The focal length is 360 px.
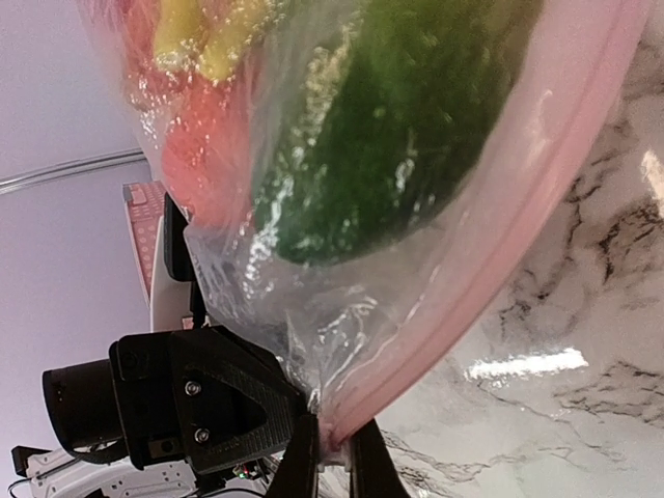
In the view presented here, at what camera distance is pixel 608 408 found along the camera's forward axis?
0.073 meters

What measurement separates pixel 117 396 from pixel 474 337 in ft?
0.491

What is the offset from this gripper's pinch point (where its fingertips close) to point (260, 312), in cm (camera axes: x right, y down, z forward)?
(-2.1, -3.1, 1.2)

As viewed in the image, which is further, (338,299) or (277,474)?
(338,299)

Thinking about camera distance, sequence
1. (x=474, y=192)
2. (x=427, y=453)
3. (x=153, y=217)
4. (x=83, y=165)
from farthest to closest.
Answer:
(x=83, y=165), (x=153, y=217), (x=427, y=453), (x=474, y=192)

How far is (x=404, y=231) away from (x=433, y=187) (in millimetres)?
14

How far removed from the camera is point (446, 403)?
0.134 meters

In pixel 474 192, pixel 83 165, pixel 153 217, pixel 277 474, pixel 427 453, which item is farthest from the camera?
pixel 83 165

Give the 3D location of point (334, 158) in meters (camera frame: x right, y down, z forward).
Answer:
(0.003, -0.022, 0.086)

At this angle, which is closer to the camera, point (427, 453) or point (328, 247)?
point (328, 247)

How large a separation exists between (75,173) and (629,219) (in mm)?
1072

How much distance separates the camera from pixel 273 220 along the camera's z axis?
3.75 inches

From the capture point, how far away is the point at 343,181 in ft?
0.288

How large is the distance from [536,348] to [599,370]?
0.022 m

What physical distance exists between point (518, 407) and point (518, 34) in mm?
114

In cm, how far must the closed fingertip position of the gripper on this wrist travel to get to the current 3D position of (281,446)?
2.5

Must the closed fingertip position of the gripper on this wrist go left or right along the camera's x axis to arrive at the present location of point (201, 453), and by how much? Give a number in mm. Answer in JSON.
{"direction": "left", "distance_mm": 53}

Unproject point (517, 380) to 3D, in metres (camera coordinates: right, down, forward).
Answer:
(0.065, 0.045, 0.102)

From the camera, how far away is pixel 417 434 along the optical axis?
15.4 cm

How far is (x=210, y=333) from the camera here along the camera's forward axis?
135mm

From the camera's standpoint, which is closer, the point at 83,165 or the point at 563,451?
the point at 563,451

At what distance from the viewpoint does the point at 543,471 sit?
95 mm

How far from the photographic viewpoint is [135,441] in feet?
0.433

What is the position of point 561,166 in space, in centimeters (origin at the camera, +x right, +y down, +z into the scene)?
(5.9, -2.0, 7.4)

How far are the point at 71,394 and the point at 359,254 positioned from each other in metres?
0.149

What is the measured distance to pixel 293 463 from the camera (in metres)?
0.067

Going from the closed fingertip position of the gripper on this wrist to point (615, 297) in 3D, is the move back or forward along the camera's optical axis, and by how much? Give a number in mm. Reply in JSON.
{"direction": "back", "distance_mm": 24}
